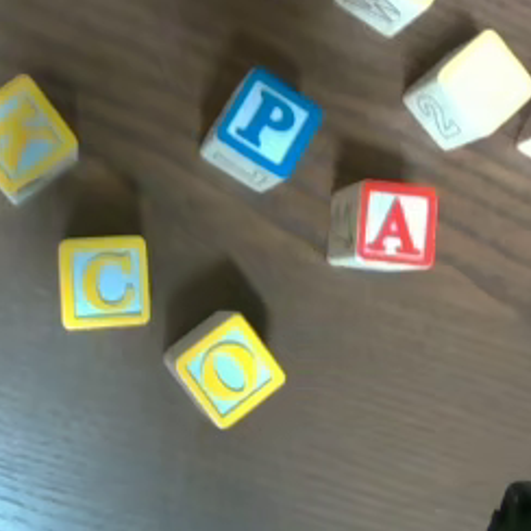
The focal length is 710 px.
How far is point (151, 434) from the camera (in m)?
0.27
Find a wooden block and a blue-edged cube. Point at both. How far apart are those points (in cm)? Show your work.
Wooden block: pixel (14, 131), depth ≈ 23.6 cm
Blue-edged cube: pixel (270, 118), depth ≈ 24.8 cm
Gap across the image ≈ 8.8 cm
Depth gap = 24.8 − 23.6 = 1.2 cm
Straight-line distance = √(gap across the image² + depth gap²) = √(8.8² + 1.2²) = 8.9 cm
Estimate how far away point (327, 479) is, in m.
0.28
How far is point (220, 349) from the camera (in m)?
0.24
